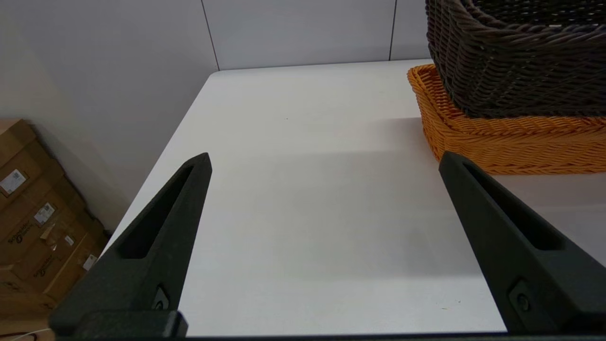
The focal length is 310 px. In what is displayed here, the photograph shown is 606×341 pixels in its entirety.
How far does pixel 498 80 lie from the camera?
0.274 meters

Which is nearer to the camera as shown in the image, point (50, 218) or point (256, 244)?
point (256, 244)

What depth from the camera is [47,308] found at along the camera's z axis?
104.5cm

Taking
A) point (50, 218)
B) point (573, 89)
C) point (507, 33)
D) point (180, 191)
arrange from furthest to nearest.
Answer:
point (50, 218) > point (573, 89) > point (507, 33) > point (180, 191)

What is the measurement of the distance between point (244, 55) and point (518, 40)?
0.583 metres

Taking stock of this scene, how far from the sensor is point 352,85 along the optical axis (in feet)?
2.029

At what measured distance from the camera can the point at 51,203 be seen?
1.029 metres

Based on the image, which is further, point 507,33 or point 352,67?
point 352,67

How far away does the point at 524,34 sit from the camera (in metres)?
0.237

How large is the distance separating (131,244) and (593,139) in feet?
1.448

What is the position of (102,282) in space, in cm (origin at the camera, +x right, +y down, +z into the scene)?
(-4.5, 2.4, 6.7)

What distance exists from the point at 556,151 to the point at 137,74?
83.9cm

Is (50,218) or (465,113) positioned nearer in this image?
(465,113)

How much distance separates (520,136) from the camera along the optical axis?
0.328 m

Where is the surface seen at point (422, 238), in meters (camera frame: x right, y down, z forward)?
(0.125, 0.070, 0.333)

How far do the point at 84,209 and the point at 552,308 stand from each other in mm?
1439

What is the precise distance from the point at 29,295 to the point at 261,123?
1051 millimetres

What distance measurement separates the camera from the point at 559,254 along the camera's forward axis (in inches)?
2.75

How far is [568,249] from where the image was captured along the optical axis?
71 millimetres

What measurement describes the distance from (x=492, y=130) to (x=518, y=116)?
0.088ft

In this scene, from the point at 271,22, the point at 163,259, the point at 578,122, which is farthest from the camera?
the point at 271,22

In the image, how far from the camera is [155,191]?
41.4cm

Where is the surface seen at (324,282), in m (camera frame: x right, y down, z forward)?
(0.016, 0.106, 0.300)
